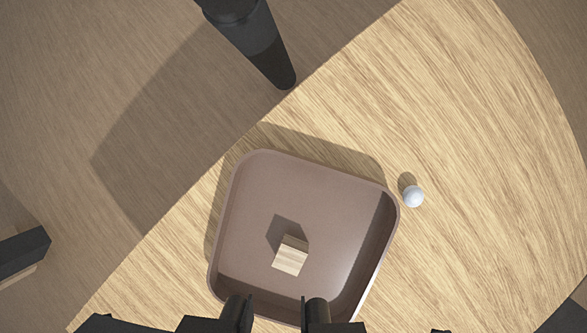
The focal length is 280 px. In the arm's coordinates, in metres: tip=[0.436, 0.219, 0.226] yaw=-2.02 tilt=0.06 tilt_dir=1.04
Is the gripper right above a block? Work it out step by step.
Block: pixel (291, 254)
Going straight down, the gripper lands at: (303, 190)
Offset right in the picture ≈ -0.015 m
Offset up in the picture ≈ -0.080 m
Picture right, in the arm's axes = (cos(yaw), sin(yaw)) = (cos(-2.02), sin(-2.02)) = (-0.434, -0.901)
Picture up, in the arm's axes = (-sin(yaw), cos(yaw)) = (0.901, -0.434)
Move = offset right × picture right + offset up × picture up = -0.015 × (-0.434, -0.901) + (-0.080) × (0.901, -0.434) = (-0.066, 0.048) m
New position = tip + move = (0.436, 0.219) + (-0.066, 0.048) = (0.370, 0.267) m
Distance to move = √((-0.066)² + 0.048²) = 0.082 m
Lined up (within 0.02 m)? 0.082 ≥ 0.02, so no
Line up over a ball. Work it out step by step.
Ball: pixel (412, 195)
Going straight down, the gripper lands at: (303, 190)
Offset right in the picture ≈ 0.145 m
Offset up in the picture ≈ -0.001 m
Picture right, in the arm's axes = (cos(yaw), sin(yaw)) = (cos(-2.02), sin(-2.02)) = (-0.434, -0.901)
Picture up, in the arm's axes = (-sin(yaw), cos(yaw)) = (0.901, -0.434)
Move = offset right × picture right + offset up × picture up = 0.145 × (-0.434, -0.901) + (-0.001) × (0.901, -0.434) = (-0.064, -0.130) m
New position = tip + move = (0.436, 0.219) + (-0.064, -0.130) = (0.372, 0.089) m
Distance to move = √((-0.064)² + (-0.130)²) = 0.145 m
Lined up before the move (within 0.02 m)? 0.145 ≥ 0.02, so no
